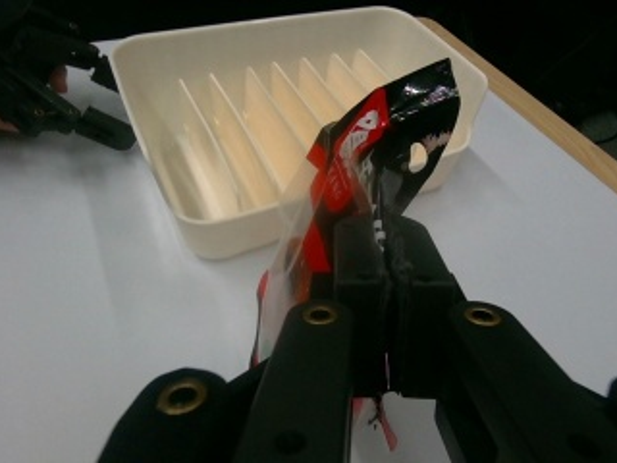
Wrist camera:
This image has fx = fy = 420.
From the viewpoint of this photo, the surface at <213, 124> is 33.9cm away.
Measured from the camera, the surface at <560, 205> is 34.4cm away.
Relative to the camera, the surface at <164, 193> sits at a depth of 23.2cm.
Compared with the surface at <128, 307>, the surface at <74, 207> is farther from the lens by 4.7cm.
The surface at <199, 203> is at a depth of 31.4cm.
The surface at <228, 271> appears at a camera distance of 28.1cm.
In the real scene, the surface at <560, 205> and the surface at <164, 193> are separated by 31.4cm, point to point.
